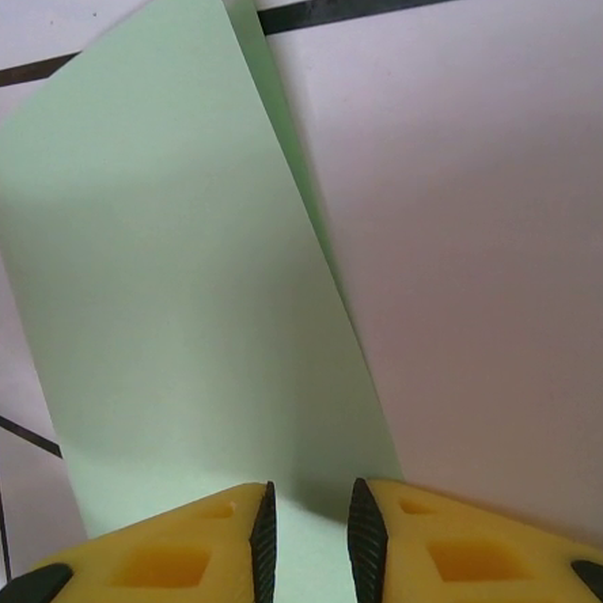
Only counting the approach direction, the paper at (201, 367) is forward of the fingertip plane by 2 centimeters.
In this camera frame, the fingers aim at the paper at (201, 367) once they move up.
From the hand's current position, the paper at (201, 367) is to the left.
